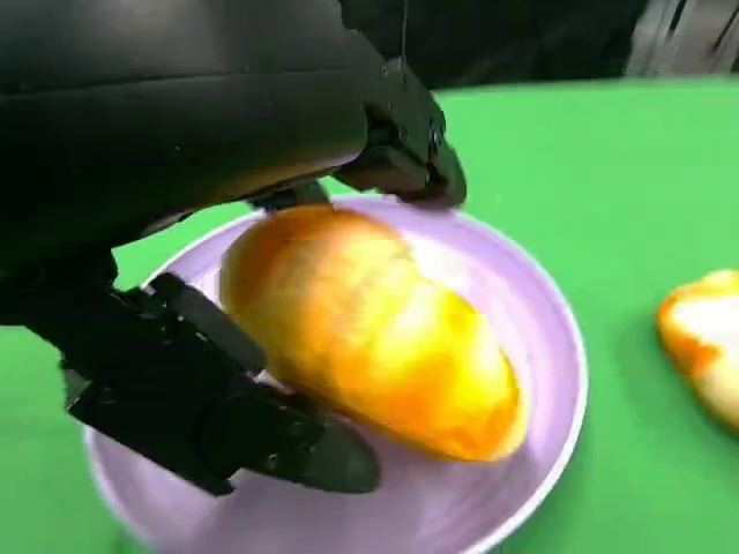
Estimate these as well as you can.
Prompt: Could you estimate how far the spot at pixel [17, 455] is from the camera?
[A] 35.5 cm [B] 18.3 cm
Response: B

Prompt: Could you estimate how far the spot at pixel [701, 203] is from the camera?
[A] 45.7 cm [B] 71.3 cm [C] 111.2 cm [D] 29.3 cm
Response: D

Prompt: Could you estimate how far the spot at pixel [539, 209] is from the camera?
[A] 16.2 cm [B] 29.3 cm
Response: B

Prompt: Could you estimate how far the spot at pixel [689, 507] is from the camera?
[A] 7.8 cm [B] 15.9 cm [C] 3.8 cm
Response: B

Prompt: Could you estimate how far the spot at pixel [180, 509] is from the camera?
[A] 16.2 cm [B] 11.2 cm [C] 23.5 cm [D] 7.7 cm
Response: A

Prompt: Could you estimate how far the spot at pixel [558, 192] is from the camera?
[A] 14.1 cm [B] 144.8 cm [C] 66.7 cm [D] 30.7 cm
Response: D

